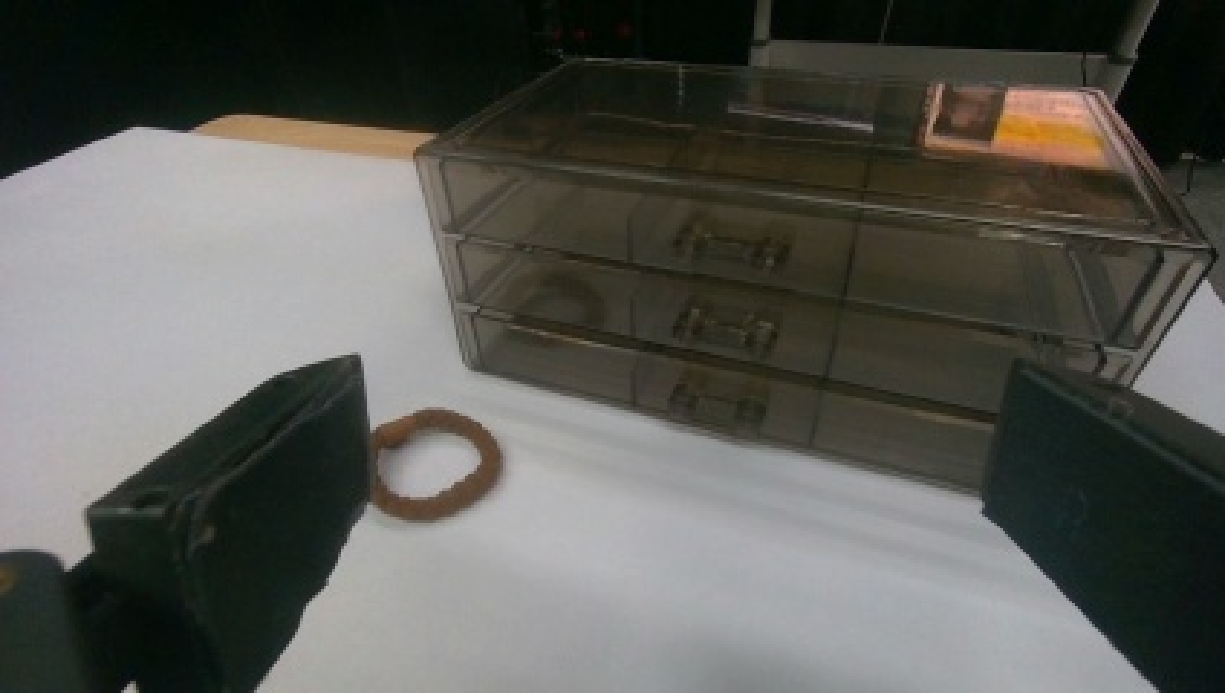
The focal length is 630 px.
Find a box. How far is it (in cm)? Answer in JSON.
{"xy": [767, 252], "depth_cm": 18.9}
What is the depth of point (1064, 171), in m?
0.195
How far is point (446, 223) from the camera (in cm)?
23.9
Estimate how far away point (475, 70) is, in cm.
148.9
